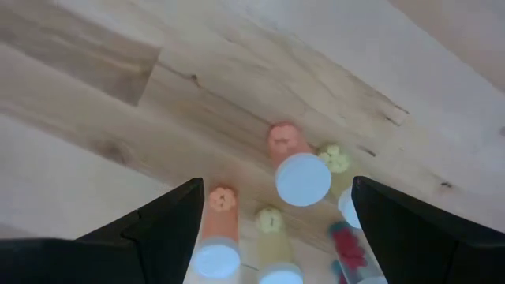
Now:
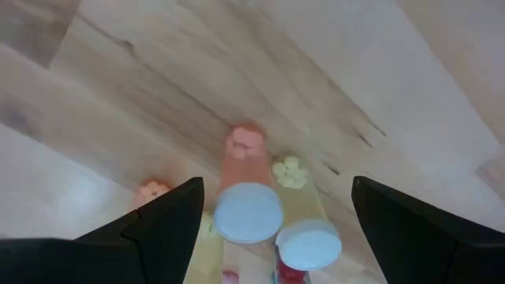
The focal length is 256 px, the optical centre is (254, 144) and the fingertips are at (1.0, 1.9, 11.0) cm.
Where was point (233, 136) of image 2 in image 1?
[272, 133]
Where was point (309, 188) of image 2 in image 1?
[352, 169]
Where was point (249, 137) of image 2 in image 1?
[286, 132]
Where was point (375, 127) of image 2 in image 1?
[398, 107]
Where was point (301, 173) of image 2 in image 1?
[342, 158]
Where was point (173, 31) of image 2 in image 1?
[225, 60]
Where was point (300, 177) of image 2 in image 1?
[342, 161]
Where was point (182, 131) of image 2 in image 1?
[239, 139]
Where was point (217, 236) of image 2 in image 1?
[281, 229]
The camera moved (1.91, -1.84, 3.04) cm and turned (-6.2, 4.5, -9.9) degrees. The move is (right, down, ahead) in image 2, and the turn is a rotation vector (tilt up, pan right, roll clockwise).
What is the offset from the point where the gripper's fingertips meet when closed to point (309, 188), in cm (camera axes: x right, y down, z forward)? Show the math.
In image 1: (352, 169)
Lens distortion: small
Without the rotation = (352, 169) rotated by (6.2, -4.5, 9.9) degrees = (326, 155)
Shift in y = 155 - 188 = -33 px
Pixels from centre = 155 - 144 = 11 px
Depth = (focal length * move down - pixels from centre * move ahead) / shift = (256 * (-1.84) - 11 * 3.04) / (-33) = (-471.04 - 33.44) / (-33) = -504.48 / (-33) = 15.3 cm
Right of the camera = (x - centre x) * depth / focal length = (309 - 254) * 15.3 / 256 = 3.3 cm
Down from the camera = (y - centre y) * depth / focal length = (188 - 144) * 15.3 / 256 = 2.6 cm
From the fingertips = (right, down, depth) - fingertips = (3.3, 2.6, 15.3) - (1.0, 1.9, 11.0) = (2.3, 0.7, 4.3) cm
Between the fingers? no
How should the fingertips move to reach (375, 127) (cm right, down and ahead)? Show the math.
In image 1: (398, 107)
Lens distortion: small
Without the rotation = (398, 107) rotated by (6.2, -4.5, 9.9) degrees = (381, 104)
Shift in y = 104 - 127 = -23 px
Pixels from centre = 104 - 144 = -40 px
Depth = (focal length * move down - pixels from centre * move ahead) / shift = (256 * (-1.84) - (-40) * 3.04) / (-23) = (-471.04 - (-121.6)) / (-23) = -349.44 / (-23) = 15.2 cm
Right of the camera = (x - centre x) * depth / focal length = (375 - 254) * 15.2 / 256 = 7.2 cm
Down from the camera = (y - centre y) * depth / focal length = (127 - 144) * 15.2 / 256 = -1.0 cm
From the fingertips = (right, down, depth) - fingertips = (7.2, -1.0, 15.2) - (1.0, 1.9, 11.0) = (6.2, -2.9, 4.2) cm
Between the fingers? no
